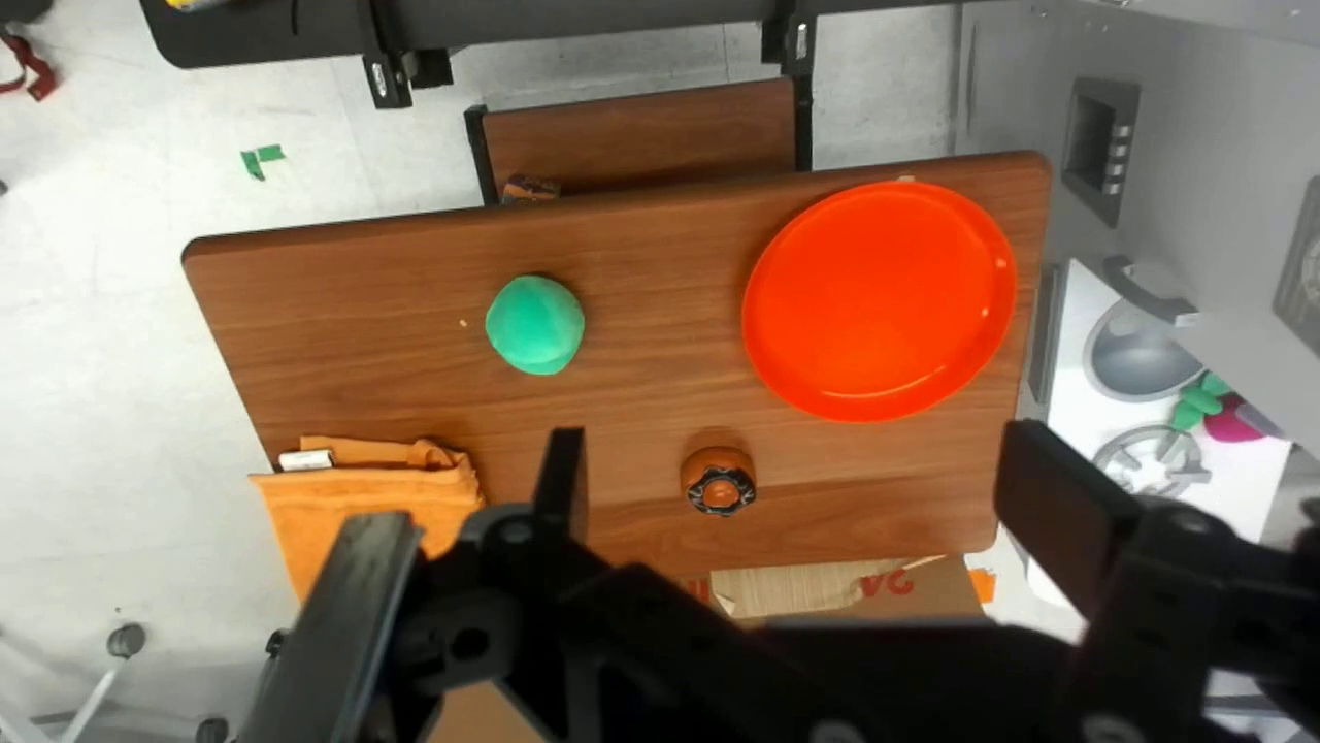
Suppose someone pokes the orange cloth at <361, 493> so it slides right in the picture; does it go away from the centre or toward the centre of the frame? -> toward the centre
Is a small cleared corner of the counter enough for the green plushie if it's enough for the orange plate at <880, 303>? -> yes
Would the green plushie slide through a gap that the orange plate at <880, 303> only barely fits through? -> yes
